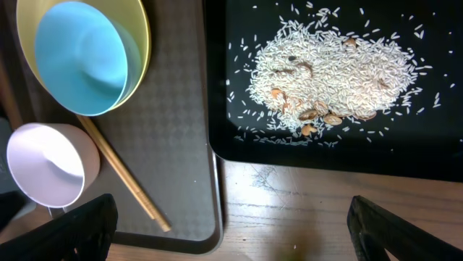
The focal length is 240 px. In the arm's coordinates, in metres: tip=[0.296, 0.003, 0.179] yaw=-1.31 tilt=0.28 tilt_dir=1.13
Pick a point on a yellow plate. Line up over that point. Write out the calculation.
Yellow plate: pixel (124, 11)
Where the gripper would land: (264, 120)
Offset right in the image: about -0.163 m
Offset up in the image: about 0.122 m
Image right, in the arm's axes = (cos(yaw), sin(yaw)) = (cos(-1.31), sin(-1.31)) = (0.258, -0.966)
Image up, in the arm's axes = (-sin(yaw), cos(yaw)) = (0.966, 0.258)
Move = offset right * image right + offset up * image up = -0.163 * (0.258, -0.966) + 0.122 * (0.966, 0.258) = (0.076, 0.189) m
Target = tip + move = (0.296, 0.003) + (0.076, 0.189) = (0.372, 0.192) m
Length of the move = sqrt(0.076^2 + 0.189^2) = 0.204 m
Lined up already (within 0.02 m)? 0.204 >= 0.02, so no
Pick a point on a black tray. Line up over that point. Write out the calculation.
Black tray: pixel (423, 136)
Where the gripper would land: (264, 120)
Offset right in the image: about 0.163 m
Offset up in the image: about -0.008 m
Image right, in the arm's axes = (cos(yaw), sin(yaw)) = (cos(-1.31), sin(-1.31)) = (0.258, -0.966)
Image up, in the arm's axes = (-sin(yaw), cos(yaw)) = (0.966, 0.258)
Move = offset right * image right + offset up * image up = 0.163 * (0.258, -0.966) + (-0.008) * (0.966, 0.258) = (0.034, -0.160) m
Target = tip + move = (0.296, 0.003) + (0.034, -0.160) = (0.330, -0.157) m
Length of the move = sqrt(0.034^2 + (-0.160)^2) = 0.164 m
Lined up already (within 0.02 m)? 0.164 >= 0.02, so no
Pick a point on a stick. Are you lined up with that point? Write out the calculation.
Stick: pixel (100, 141)
Where the gripper would land: (264, 120)
Offset right in the image: about -0.231 m
Offset up in the image: about -0.043 m
Image right, in the arm's axes = (cos(yaw), sin(yaw)) = (cos(-1.31), sin(-1.31)) = (0.258, -0.966)
Image up, in the arm's axes = (-sin(yaw), cos(yaw)) = (0.966, 0.258)
Move = offset right * image right + offset up * image up = -0.231 * (0.258, -0.966) + (-0.043) * (0.966, 0.258) = (-0.101, 0.212) m
Target = tip + move = (0.296, 0.003) + (-0.101, 0.212) = (0.195, 0.215) m
Length of the move = sqrt((-0.101)^2 + 0.212^2) = 0.235 m
Lined up (within 0.02 m)? 0.235 >= 0.02, so no
